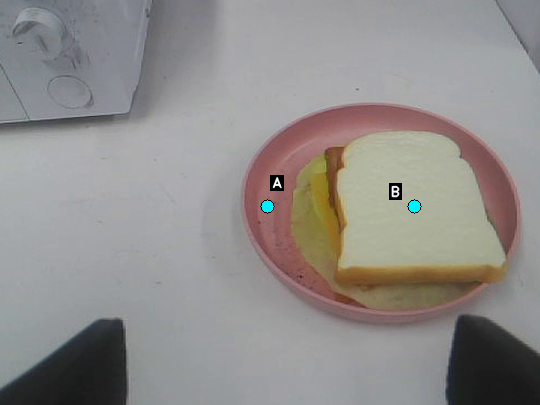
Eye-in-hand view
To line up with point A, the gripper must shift left.
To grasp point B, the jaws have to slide right.
